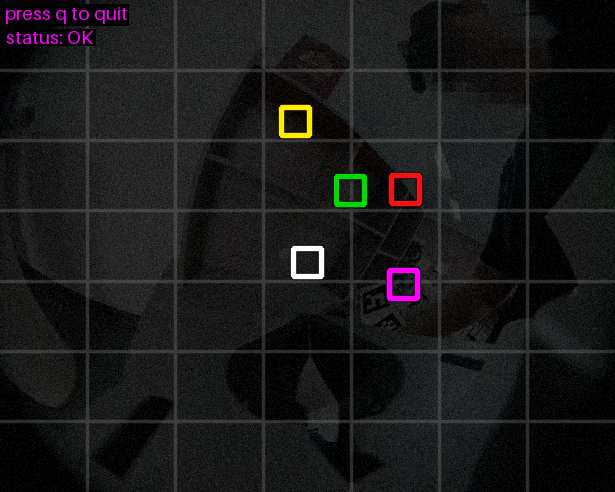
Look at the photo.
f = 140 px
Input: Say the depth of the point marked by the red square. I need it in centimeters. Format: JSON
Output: {"estimate_cm": 49.4}
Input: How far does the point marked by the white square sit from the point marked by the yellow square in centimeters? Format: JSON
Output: {"estimate_cm": 51.2}
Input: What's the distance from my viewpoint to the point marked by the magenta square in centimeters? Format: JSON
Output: {"estimate_cm": 266.7}
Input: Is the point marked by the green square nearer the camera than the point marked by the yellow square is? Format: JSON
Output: {"estimate": false}
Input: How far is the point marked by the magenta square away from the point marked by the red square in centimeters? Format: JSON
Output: {"estimate_cm": 292.9}
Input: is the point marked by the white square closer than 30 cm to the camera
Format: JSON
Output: {"estimate": false}
